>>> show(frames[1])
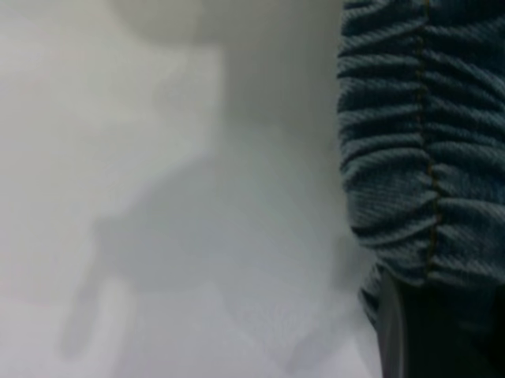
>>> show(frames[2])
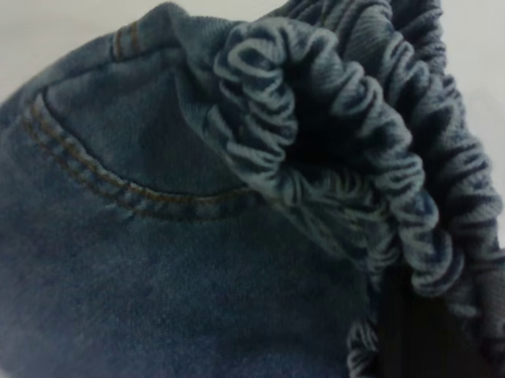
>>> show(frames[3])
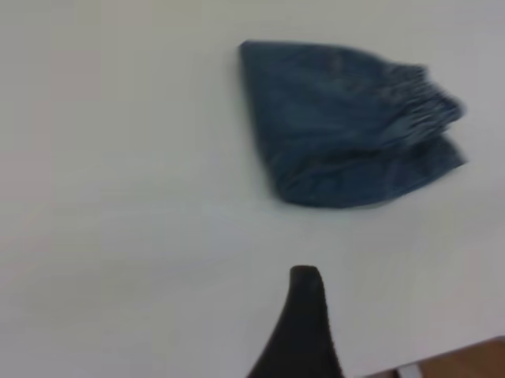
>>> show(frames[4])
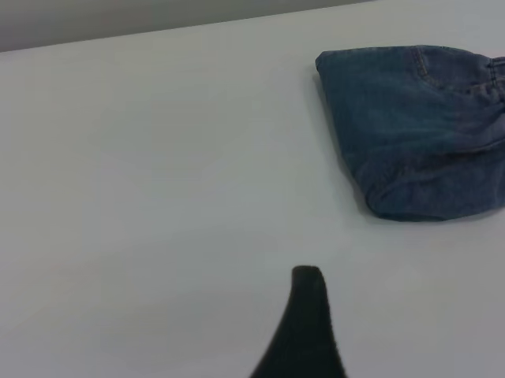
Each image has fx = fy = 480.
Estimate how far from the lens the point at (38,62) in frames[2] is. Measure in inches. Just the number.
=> 11.0
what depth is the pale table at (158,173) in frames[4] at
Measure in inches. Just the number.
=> 21.5
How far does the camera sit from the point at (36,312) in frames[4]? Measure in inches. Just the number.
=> 17.6
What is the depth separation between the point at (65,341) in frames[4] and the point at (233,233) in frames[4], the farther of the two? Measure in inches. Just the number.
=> 2.8
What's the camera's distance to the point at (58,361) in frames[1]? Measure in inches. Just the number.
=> 7.0
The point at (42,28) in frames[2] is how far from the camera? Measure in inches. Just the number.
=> 11.2
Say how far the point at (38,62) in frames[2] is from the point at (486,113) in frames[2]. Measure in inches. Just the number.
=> 14.4
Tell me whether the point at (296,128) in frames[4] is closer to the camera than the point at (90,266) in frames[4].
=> no
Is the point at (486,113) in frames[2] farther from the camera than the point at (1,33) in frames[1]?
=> yes
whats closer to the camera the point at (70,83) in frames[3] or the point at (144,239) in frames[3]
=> point at (144,239) in frames[3]
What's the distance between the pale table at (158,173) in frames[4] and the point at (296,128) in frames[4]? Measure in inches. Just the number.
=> 7.0
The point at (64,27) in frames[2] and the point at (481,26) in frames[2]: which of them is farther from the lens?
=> point at (481,26) in frames[2]
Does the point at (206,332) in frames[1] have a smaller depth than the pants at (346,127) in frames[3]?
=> yes
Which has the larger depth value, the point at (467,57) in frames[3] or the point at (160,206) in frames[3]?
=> point at (467,57) in frames[3]
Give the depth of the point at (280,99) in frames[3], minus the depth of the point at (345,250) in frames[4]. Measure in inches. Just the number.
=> 4.6
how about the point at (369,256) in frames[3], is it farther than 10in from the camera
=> yes
